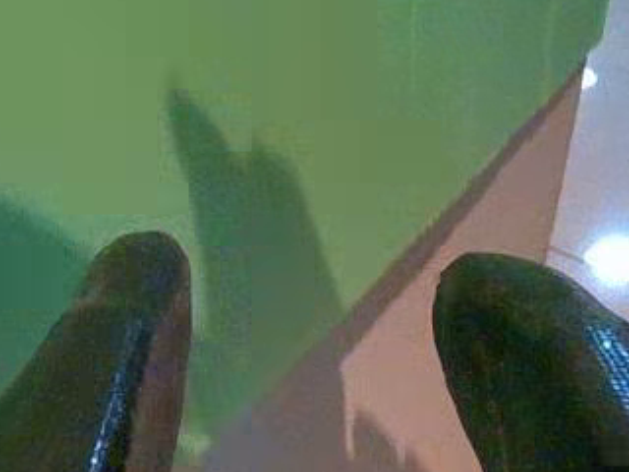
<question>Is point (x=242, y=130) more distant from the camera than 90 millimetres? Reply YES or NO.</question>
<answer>YES</answer>
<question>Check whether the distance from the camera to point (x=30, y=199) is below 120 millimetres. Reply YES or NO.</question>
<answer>NO</answer>
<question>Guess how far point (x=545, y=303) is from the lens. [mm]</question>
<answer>It's 83 millimetres away.</answer>
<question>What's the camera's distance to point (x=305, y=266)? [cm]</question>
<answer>The camera is 27.3 centimetres from point (x=305, y=266).</answer>
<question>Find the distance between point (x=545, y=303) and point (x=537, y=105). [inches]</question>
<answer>Approximately 13.9 inches.</answer>
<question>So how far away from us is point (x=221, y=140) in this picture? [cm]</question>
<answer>Roughly 21.1 centimetres from the viewpoint.</answer>
